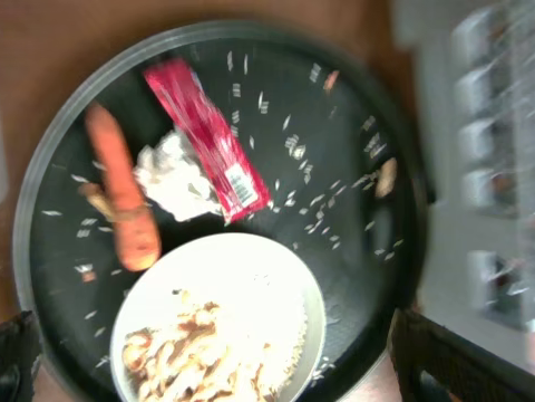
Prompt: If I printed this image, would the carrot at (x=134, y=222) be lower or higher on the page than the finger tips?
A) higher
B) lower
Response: A) higher

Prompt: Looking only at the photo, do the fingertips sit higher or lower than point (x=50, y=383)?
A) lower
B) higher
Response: B) higher

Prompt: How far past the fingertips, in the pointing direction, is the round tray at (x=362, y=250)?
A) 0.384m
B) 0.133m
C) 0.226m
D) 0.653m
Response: C) 0.226m

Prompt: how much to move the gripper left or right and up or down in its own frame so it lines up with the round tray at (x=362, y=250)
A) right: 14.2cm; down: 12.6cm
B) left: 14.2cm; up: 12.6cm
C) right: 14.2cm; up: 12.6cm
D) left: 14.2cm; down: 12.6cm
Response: A) right: 14.2cm; down: 12.6cm

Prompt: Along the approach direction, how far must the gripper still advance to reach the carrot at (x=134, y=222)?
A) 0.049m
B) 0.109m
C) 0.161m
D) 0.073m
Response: C) 0.161m

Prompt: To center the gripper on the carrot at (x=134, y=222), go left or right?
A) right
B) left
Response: B) left

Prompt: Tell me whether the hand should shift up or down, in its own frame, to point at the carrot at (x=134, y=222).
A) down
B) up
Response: A) down

